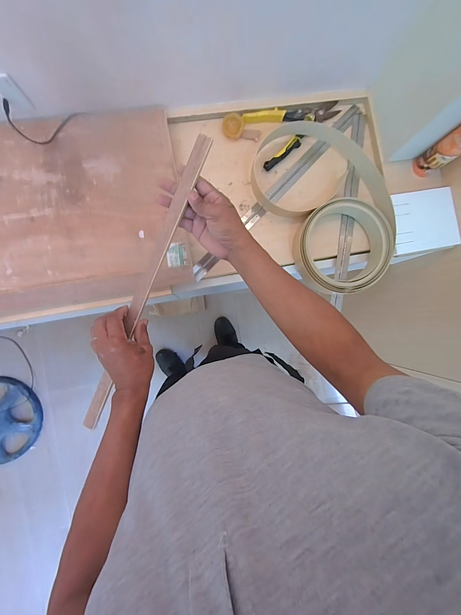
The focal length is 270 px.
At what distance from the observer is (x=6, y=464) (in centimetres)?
129.6

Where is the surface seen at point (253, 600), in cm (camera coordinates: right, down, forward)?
(1.2, 15.6, 14.4)

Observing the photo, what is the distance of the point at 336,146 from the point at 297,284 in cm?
46.0

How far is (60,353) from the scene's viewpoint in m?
1.361

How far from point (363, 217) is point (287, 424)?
21.83 inches

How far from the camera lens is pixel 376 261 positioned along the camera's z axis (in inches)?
24.42

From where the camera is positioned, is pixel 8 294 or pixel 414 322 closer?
pixel 8 294

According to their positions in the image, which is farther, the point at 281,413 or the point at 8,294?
the point at 8,294

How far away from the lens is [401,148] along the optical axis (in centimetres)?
61.6

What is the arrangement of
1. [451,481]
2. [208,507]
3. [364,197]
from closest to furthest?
[451,481] → [208,507] → [364,197]

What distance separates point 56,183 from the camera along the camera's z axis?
575 millimetres

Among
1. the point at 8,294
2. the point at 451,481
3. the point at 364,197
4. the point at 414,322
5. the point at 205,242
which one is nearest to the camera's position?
the point at 451,481

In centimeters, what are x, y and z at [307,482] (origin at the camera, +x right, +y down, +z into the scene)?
(5.4, 12.2, 18.8)

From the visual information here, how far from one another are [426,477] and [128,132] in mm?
735

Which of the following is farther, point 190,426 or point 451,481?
point 190,426

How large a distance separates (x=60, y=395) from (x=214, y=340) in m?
0.832

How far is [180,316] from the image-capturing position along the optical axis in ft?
4.520

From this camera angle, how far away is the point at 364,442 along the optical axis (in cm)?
20.2

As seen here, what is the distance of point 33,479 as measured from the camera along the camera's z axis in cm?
132.2

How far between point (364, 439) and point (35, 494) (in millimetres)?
1752

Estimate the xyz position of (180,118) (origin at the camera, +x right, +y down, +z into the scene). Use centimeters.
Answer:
(-11.5, -43.6, 62.2)

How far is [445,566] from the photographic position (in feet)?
0.430

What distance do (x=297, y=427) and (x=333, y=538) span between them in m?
0.090
